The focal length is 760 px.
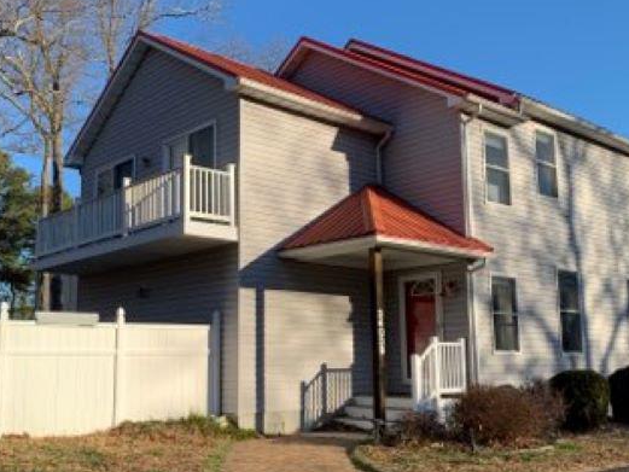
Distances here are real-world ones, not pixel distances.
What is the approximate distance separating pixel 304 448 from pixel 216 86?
24.6ft

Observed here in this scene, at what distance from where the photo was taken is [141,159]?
1776 centimetres

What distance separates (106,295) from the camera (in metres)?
18.1

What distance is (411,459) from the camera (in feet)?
34.5

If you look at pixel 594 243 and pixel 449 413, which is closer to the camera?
pixel 449 413

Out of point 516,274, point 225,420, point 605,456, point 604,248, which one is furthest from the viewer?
point 604,248

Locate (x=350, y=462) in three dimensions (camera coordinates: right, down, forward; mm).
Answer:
(504, 3169, 10572)

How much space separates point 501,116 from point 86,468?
36.4 ft

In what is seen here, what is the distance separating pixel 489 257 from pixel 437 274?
1.14 meters

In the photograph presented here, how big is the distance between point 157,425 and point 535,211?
9672 millimetres

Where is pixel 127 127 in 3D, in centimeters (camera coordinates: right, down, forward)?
(-456, -264, 1847)

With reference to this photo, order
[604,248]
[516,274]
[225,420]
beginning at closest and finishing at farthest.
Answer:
1. [225,420]
2. [516,274]
3. [604,248]

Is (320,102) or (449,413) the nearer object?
(449,413)

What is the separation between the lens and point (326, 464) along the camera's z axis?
10.4m

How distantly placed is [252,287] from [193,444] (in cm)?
330

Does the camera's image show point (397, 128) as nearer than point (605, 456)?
No

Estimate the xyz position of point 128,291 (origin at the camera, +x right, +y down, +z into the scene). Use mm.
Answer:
(-4256, 1271, 17255)

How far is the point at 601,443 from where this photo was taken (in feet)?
42.1

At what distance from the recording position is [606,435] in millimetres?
14071

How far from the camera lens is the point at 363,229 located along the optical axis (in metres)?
13.4

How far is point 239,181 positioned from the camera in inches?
563

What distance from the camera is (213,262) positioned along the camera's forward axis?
14.6 metres

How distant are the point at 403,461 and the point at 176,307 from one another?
676 centimetres
